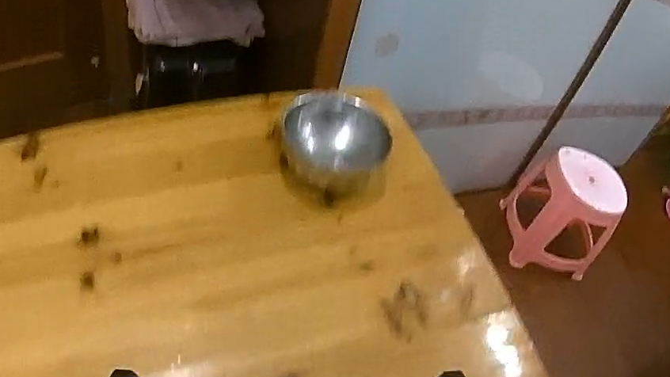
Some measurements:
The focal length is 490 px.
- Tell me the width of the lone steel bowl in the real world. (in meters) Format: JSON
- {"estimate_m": 0.118}
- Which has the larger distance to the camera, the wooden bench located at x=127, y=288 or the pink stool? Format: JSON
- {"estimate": "pink stool"}
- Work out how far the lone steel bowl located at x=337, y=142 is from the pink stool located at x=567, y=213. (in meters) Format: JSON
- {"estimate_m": 0.956}
